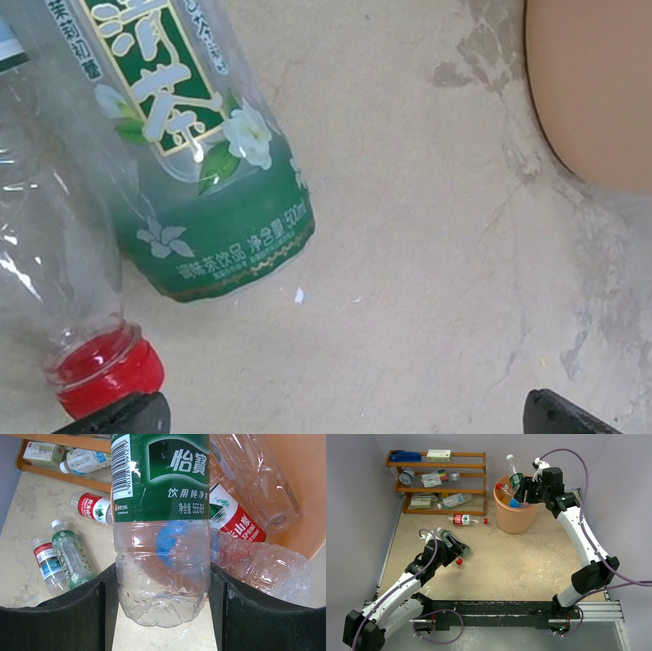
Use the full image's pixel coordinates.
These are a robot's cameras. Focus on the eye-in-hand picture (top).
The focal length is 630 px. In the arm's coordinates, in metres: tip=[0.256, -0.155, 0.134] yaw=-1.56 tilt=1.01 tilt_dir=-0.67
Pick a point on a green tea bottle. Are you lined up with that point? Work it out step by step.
Green tea bottle: at (187, 120)
Where the gripper would land if lowered vertically: (120, 334)
Gap right in the image: about -0.005 m, ignoring height (the point only appears right of the landing spot because of the viewpoint)
Gap up in the image: about 0.071 m
Image right, in the arm's axes = (cos(yaw), sin(yaw)) = (cos(-1.56), sin(-1.56)) = (0.011, -1.000)
Image up, in the arm's axes = (-sin(yaw), cos(yaw)) = (1.000, 0.011)
Move = gap right * image right + gap up * image up = -0.005 * (0.011, -1.000) + 0.071 * (1.000, 0.011) = (0.071, 0.006) m
New position = tip + move = (0.256, -0.155) + (0.071, 0.006) = (0.327, -0.149) m
Distance to move = sqrt(0.071^2 + 0.006^2) = 0.071 m
Lined up (within 0.02 m)? 0.071 >= 0.02, so no
